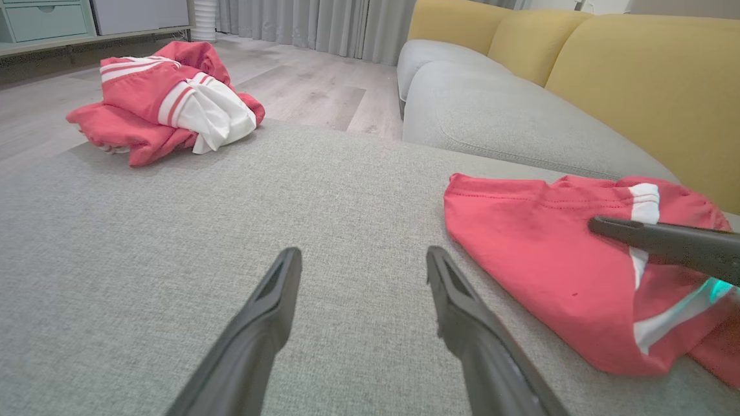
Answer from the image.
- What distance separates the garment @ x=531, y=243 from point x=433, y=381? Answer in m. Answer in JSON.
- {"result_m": 0.119}
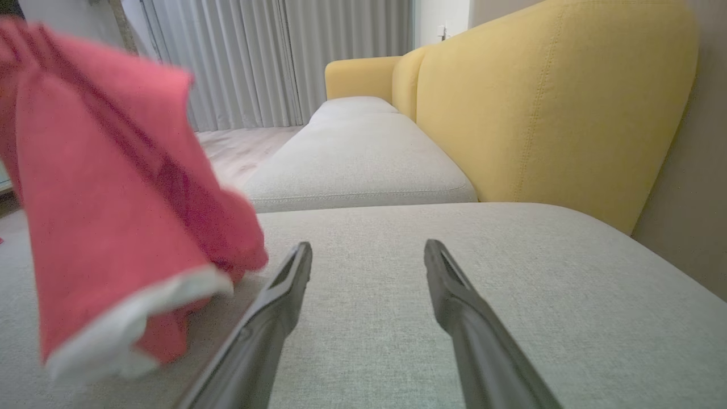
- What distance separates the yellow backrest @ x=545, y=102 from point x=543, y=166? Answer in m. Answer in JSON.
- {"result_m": 0.113}
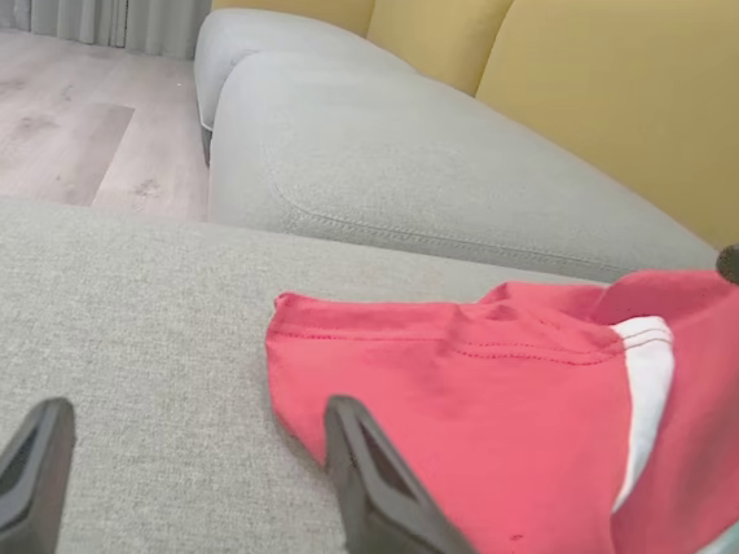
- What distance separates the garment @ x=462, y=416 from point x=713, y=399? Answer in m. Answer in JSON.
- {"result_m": 0.075}
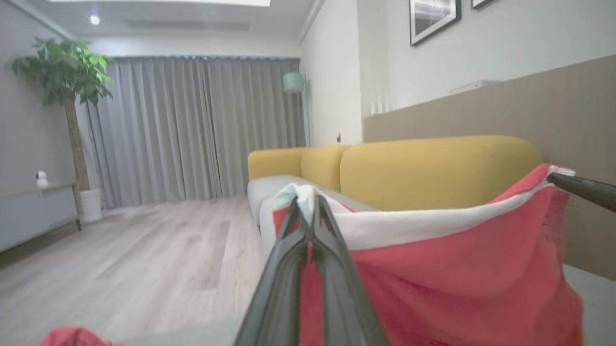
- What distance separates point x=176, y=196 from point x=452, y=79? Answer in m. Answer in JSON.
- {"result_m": 3.555}
